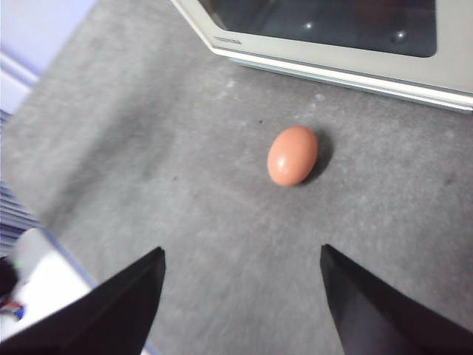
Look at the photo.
- Width across the egg, please. I need it in m. No need to be exact. Just the number.
= 0.04
- the depth at the egg, in m? No need to be exact. Just the number.
= 0.30
